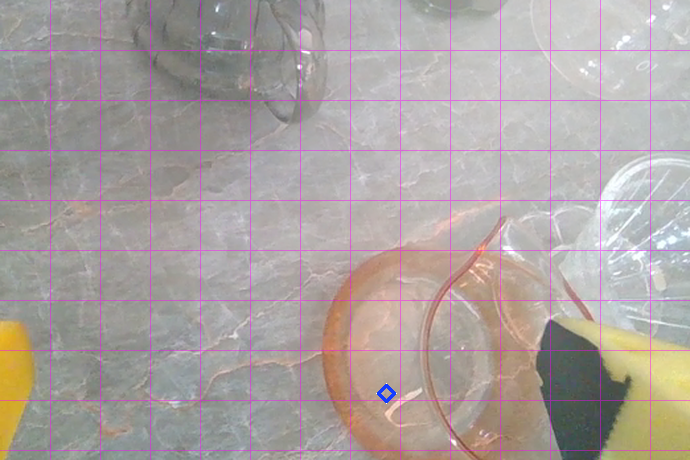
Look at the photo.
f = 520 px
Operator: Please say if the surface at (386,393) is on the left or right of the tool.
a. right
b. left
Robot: a. right
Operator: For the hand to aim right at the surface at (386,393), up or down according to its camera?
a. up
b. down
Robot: b. down
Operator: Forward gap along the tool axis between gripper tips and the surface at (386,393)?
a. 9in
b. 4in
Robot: b. 4in
